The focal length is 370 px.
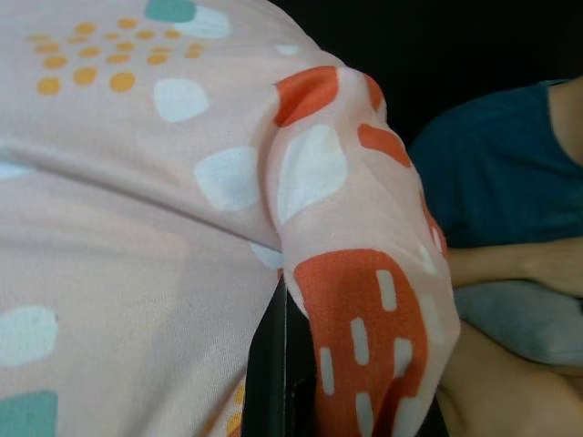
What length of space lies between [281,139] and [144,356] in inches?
2.67

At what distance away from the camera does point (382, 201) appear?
8.0cm

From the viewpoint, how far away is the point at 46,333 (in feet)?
0.30

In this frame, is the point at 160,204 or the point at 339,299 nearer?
the point at 339,299

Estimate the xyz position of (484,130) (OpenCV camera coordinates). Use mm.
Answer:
(259, -114, 498)

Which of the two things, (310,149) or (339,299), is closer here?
(339,299)

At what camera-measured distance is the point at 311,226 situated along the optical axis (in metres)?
0.08

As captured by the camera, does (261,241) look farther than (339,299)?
Yes

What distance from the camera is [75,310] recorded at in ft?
0.31

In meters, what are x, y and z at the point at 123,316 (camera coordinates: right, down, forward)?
(-0.044, 0.027, 0.097)

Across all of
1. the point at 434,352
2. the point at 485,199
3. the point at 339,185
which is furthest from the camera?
the point at 485,199

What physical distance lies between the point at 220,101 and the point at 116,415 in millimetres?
88

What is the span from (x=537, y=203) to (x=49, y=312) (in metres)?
0.57

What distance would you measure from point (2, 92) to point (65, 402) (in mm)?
89

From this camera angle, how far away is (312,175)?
0.293ft

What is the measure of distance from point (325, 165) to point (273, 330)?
0.04 meters

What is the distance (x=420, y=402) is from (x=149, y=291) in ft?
0.24

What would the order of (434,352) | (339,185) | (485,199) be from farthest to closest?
1. (485,199)
2. (339,185)
3. (434,352)

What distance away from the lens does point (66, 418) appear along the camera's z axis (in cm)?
8.4

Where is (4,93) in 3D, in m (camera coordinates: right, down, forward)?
(-0.084, -0.036, 0.108)

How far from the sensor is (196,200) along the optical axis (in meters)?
0.11

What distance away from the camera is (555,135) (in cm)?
46.9

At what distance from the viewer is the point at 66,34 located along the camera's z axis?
4.97 inches
